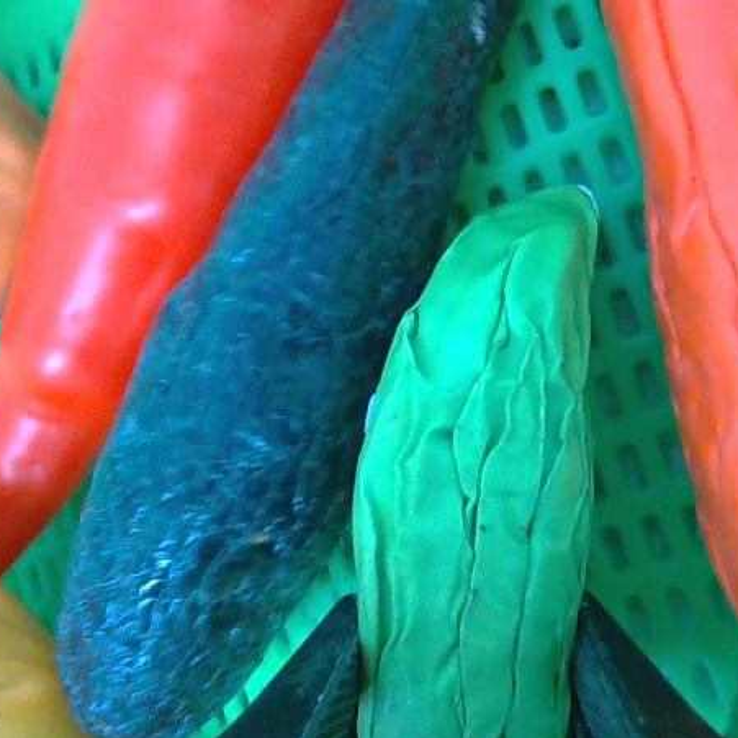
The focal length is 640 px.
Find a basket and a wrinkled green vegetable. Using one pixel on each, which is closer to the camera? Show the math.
Basket: at (553, 121), depth ≈ 10.4 cm
Wrinkled green vegetable: at (473, 483), depth ≈ 7.4 cm
Comparison: 7.4 < 10.4
Closer: wrinkled green vegetable
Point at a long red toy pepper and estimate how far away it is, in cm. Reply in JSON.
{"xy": [175, 94], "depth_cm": 8.9}
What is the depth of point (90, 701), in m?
0.087
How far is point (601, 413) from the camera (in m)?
0.103
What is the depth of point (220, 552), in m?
0.081
